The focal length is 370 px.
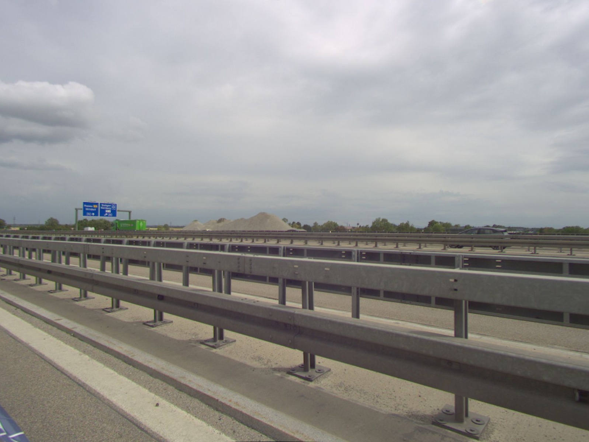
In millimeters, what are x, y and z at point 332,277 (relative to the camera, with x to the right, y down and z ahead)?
(1120, 1622, 10876)

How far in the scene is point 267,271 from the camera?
12543mm

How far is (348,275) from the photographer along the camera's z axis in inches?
446

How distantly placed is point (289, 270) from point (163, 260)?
23.9 feet

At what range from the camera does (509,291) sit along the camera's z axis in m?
8.54

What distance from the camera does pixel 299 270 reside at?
497 inches

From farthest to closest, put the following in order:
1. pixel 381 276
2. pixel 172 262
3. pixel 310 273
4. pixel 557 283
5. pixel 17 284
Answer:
1. pixel 172 262
2. pixel 310 273
3. pixel 381 276
4. pixel 17 284
5. pixel 557 283

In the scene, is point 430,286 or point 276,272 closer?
point 430,286

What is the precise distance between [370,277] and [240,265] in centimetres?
581

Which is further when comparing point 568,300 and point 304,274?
point 304,274

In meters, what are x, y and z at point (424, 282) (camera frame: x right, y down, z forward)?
(3.37, 1.57, 9.73)

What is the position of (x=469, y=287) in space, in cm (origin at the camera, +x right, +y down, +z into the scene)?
(422, 155, 907)

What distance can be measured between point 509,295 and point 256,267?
27.0 ft

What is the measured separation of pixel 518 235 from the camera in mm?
20092

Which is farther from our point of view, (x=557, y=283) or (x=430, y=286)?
(x=430, y=286)

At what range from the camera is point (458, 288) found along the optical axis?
8924mm

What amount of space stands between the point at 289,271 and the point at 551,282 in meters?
10.4

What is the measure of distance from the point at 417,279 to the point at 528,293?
108 inches

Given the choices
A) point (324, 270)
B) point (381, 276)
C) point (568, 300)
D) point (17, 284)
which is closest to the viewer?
point (568, 300)

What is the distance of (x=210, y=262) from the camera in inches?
629

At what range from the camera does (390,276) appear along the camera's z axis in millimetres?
11057

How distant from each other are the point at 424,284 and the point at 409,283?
1.20 feet

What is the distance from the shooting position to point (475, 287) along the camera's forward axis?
8.98 m
